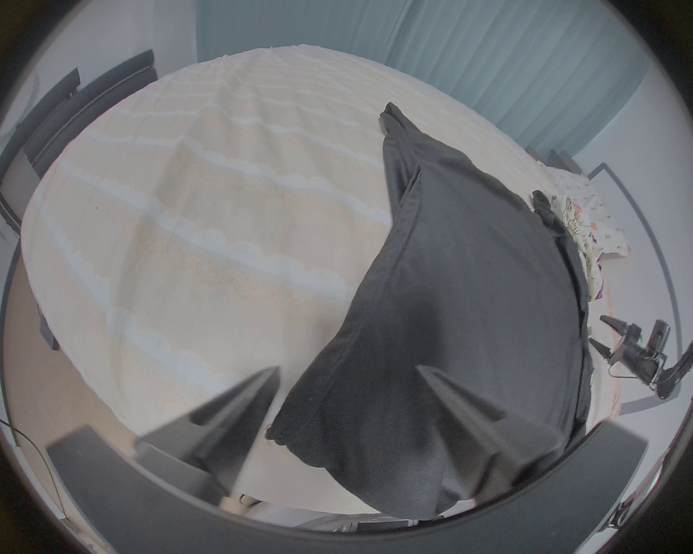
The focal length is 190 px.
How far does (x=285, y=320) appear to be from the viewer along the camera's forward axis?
0.10 meters

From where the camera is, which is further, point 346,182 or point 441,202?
point 441,202

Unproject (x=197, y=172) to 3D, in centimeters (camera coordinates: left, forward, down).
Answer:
(13.0, 12.4, -9.1)

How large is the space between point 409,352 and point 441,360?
0.089 ft

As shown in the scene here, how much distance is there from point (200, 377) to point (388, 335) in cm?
11.5

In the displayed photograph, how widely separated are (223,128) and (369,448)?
0.31 m

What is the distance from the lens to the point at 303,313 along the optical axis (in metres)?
0.11

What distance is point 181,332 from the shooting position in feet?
0.28

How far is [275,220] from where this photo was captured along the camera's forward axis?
0.13m

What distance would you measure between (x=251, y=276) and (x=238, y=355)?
0.05 meters

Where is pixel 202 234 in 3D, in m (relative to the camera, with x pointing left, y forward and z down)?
(0.099, 0.108, -0.030)

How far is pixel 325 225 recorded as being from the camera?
135 mm

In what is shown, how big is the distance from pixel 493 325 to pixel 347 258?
0.478 ft

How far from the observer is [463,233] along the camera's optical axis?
175mm

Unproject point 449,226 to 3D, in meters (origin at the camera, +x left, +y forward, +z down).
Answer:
(-0.105, 0.172, -0.051)

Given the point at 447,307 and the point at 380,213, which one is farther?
the point at 380,213

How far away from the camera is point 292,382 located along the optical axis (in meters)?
0.09

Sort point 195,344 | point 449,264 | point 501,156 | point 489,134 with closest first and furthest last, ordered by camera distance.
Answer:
point 195,344, point 449,264, point 501,156, point 489,134

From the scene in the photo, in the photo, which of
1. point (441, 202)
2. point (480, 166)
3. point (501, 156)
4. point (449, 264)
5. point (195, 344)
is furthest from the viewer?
point (501, 156)

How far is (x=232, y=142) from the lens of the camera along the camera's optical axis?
147 millimetres

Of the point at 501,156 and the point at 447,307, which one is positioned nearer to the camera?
the point at 447,307

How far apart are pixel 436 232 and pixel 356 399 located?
0.15m

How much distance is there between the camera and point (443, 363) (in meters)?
0.12
